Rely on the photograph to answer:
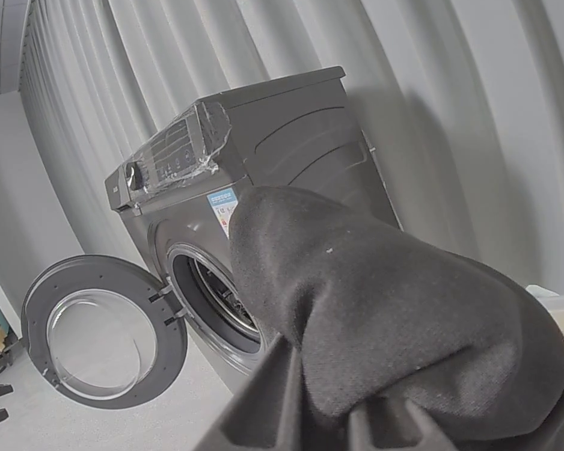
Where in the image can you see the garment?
(390, 326)

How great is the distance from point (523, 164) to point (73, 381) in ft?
4.326

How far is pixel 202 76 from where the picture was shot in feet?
3.631

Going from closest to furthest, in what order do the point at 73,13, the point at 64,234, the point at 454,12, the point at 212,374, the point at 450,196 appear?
the point at 454,12, the point at 450,196, the point at 212,374, the point at 73,13, the point at 64,234

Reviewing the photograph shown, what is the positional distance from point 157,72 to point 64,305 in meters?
1.037

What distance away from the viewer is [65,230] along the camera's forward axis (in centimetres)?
369.0

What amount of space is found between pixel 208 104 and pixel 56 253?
4219 mm

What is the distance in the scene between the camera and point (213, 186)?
45.7 centimetres

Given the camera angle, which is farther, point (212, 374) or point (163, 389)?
point (212, 374)

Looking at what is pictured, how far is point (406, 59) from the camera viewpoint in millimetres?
666

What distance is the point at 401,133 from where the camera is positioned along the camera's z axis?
800 millimetres

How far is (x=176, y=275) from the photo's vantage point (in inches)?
31.22

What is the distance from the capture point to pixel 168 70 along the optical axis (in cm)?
121.1

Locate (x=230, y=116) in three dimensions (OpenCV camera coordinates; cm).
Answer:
(-7.6, -15.4, 43.1)

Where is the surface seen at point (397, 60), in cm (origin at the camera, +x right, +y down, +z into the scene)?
(30.0, -42.4, 70.1)

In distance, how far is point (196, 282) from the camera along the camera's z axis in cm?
85.2

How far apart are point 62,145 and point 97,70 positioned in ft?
4.998
